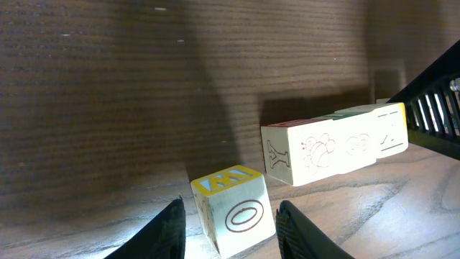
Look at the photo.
> Does the cream airplane-pictured cube located at (389,112) lie on the left-hand or right-hand side of the gripper?
right
> Do you know how far the fingertips are from the yellow block located at (223,180)?
1.9 cm
> For the gripper to line up with the cream airplane-pictured cube located at (389,112), what vertical move in the gripper's own frame is needed?
up: 2.0 cm
> What forward distance along the gripper's axis separates the fingertips from the cream airplane-pictured cube located at (389,112)?
6.1 cm
